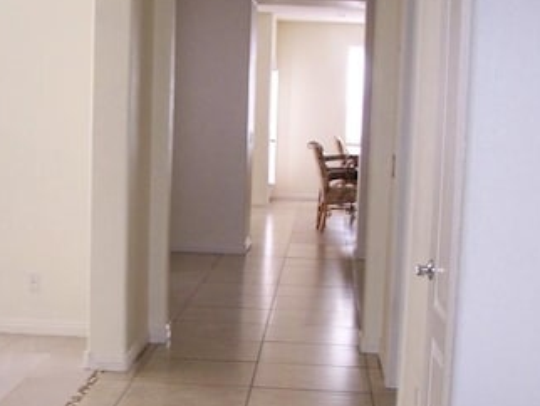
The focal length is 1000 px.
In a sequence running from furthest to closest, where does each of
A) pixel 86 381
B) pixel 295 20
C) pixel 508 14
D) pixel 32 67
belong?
pixel 295 20 > pixel 32 67 > pixel 86 381 > pixel 508 14

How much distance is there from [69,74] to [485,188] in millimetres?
4141

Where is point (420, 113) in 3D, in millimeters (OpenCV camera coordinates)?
(569, -339, 3866)

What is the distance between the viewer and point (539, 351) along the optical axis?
2.05 metres

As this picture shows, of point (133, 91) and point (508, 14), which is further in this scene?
point (133, 91)

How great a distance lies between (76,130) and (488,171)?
412cm

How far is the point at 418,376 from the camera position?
3507 millimetres

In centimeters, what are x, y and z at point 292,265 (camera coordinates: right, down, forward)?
(20, 56, 893)

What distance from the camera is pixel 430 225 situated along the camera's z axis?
3388 millimetres

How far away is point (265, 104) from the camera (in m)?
12.9

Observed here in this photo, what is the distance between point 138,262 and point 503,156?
11.8 ft

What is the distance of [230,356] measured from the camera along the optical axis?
5.48 meters

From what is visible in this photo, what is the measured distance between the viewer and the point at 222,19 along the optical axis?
9.46m

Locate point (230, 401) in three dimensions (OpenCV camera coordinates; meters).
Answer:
(-0.18, 0.93, 4.63)

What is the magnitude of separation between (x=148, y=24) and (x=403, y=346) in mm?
2381

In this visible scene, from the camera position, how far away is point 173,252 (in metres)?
9.46

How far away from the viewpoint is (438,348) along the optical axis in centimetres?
293

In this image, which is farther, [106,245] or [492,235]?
[106,245]

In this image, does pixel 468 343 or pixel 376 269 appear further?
pixel 376 269

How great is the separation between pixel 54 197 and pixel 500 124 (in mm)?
4211

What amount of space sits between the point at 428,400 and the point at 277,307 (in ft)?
12.5

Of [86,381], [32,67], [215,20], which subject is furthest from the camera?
[215,20]

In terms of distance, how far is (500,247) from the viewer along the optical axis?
2.03m
